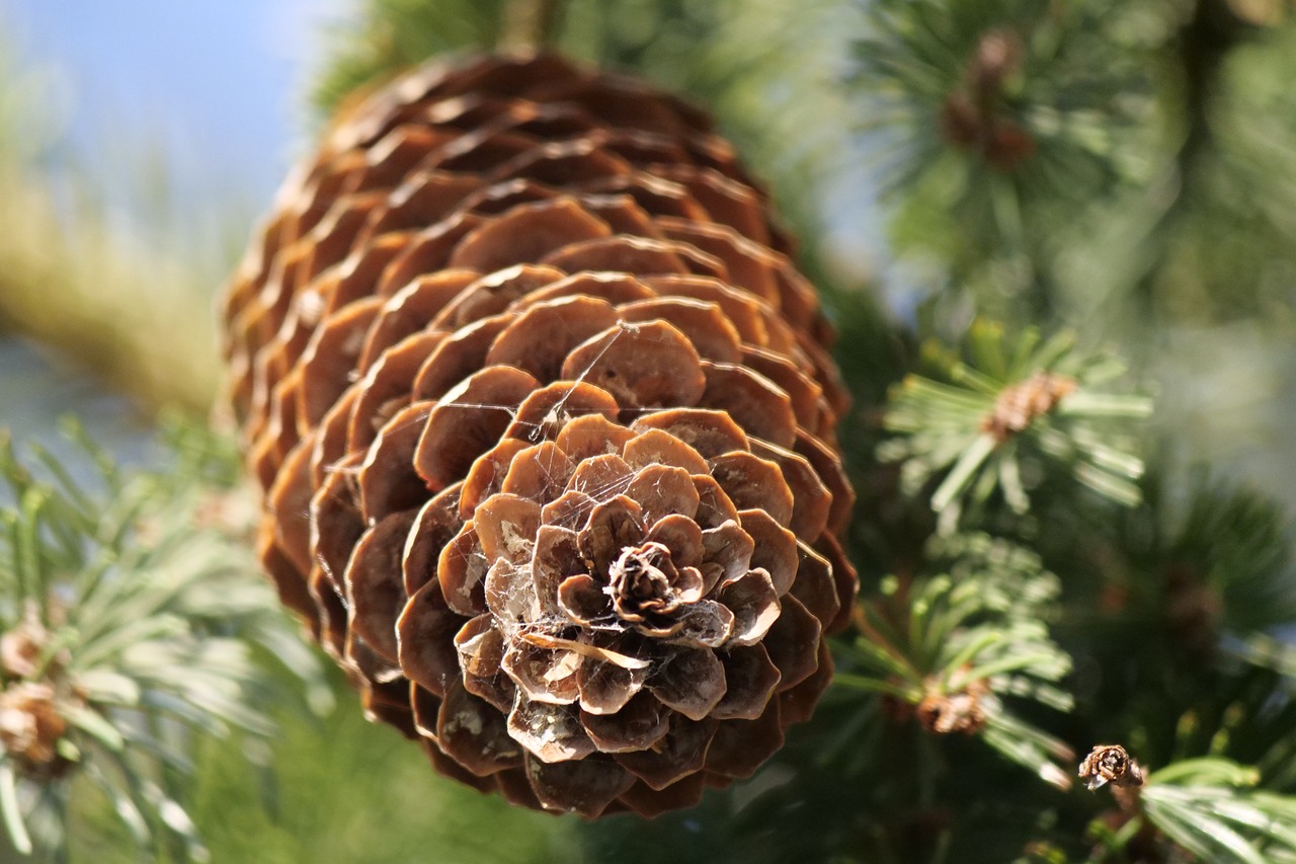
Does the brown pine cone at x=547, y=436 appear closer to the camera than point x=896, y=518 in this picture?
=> Yes
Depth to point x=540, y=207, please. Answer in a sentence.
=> The photo places point x=540, y=207 at a depth of 21.2cm.
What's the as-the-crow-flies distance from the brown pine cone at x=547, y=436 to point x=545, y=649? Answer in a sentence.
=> Going straight from the brown pine cone at x=547, y=436 to point x=545, y=649 covers 2.2cm.
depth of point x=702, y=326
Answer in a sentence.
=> The distance between the lens and point x=702, y=326 is 19.8cm.
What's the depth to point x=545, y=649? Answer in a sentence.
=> The depth of point x=545, y=649 is 18.0cm.
